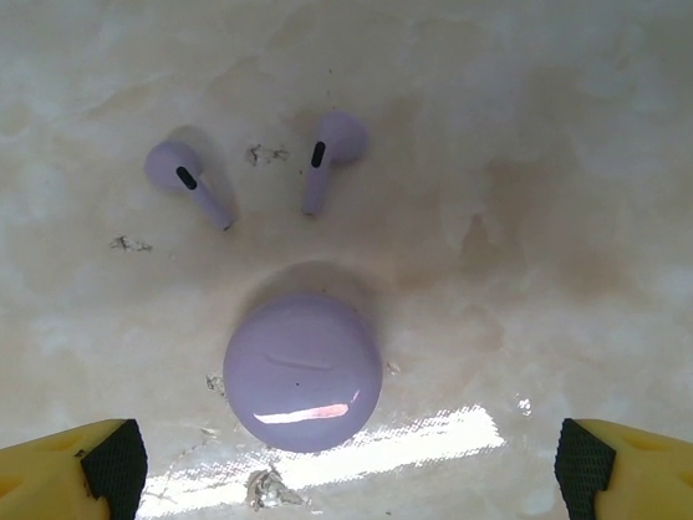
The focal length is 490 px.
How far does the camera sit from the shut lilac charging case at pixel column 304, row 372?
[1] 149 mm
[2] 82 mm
[1] 149 mm
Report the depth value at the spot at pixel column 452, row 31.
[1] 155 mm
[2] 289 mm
[1] 155 mm
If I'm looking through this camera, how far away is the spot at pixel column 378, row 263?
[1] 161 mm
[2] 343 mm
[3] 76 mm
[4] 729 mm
[1] 161 mm
